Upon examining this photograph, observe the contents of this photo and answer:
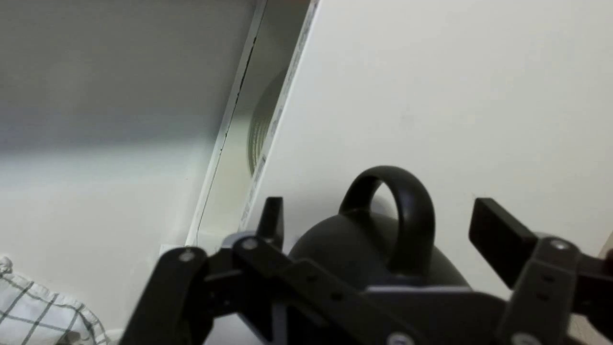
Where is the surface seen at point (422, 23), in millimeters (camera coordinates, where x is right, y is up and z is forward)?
(72, 95, 223)

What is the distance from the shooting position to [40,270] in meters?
0.504

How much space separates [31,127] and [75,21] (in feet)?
0.476

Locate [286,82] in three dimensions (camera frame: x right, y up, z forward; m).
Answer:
(-0.016, 0.061, 0.234)

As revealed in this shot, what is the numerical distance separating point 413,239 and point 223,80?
1.350ft

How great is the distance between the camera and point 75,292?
529 millimetres

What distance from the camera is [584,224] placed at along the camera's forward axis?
0.325m

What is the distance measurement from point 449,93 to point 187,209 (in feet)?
1.397

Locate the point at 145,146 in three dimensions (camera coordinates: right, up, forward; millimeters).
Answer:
(-230, 38, 493)

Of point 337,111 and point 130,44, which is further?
point 130,44

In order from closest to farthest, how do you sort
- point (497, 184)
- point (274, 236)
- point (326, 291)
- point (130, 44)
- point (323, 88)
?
point (326, 291) → point (274, 236) → point (323, 88) → point (497, 184) → point (130, 44)

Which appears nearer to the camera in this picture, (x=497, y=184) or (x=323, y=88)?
(x=323, y=88)

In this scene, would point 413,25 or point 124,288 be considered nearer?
point 413,25

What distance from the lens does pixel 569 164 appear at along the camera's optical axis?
29.7cm

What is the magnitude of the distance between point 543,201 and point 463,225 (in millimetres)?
79

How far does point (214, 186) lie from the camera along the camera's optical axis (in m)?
0.517

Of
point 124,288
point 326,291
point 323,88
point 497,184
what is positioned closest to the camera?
point 326,291

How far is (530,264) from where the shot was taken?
97 millimetres

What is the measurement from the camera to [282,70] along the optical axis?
48.3 cm

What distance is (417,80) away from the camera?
235mm

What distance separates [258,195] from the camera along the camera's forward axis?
0.230 metres

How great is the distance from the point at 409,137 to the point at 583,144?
16.5cm

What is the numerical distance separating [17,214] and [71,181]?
81 mm
